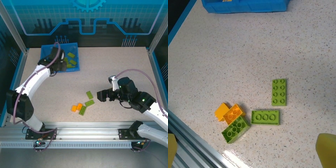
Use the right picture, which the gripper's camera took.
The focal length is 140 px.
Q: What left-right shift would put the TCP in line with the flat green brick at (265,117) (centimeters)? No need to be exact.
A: It comes to 5 cm to the right.
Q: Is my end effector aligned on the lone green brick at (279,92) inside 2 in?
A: No.
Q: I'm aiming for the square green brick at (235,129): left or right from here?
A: Left!
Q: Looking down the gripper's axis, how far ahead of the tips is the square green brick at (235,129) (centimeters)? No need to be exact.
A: 19 cm or so.
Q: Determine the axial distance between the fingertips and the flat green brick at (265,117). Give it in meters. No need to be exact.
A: Looks like 0.19 m.
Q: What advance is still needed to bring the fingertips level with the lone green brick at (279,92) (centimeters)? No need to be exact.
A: Around 22 cm to go.
